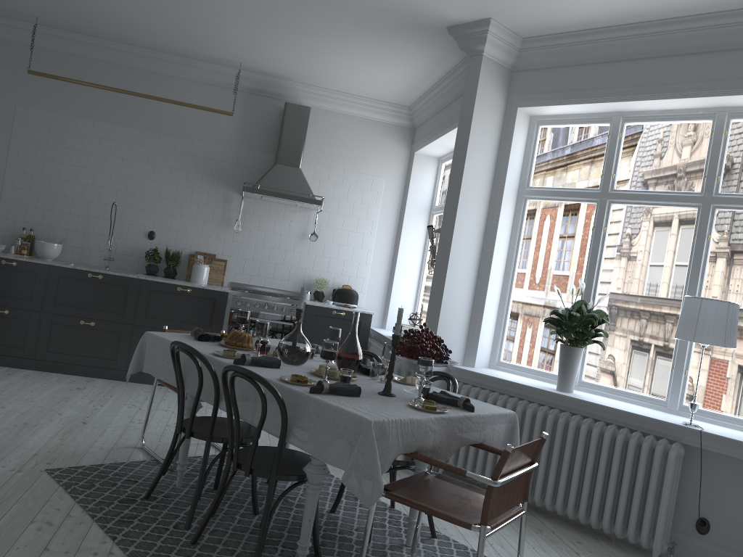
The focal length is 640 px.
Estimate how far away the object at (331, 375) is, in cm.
342.9
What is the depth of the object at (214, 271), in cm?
696.0
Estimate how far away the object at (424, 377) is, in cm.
310.0
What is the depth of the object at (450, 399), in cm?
318.1
